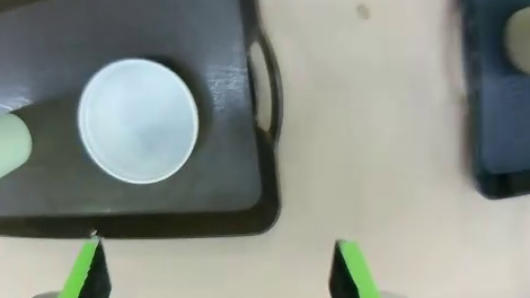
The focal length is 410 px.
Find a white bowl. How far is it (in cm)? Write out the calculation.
Location: (137, 108)
Edges: (138, 59), (138, 183)
Size in the image = 183 - 59 = 124 px
Actual size ≈ 11.4 cm
Distance = focal length * actual size / size in the image = 410 * 11.4 / 124 = 37.7 cm
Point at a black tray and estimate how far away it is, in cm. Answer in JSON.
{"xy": [24, 50], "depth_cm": 42.9}
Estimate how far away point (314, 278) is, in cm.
42.3
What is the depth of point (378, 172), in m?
0.387
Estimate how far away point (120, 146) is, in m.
0.390
